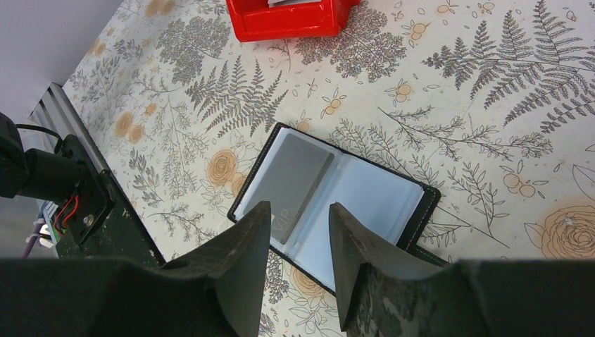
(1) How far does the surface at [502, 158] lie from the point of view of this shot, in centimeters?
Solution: 20.3 cm.
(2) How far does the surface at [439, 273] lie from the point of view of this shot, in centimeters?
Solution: 3.8 cm.
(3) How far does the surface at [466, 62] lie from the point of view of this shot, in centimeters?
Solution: 23.4 cm.
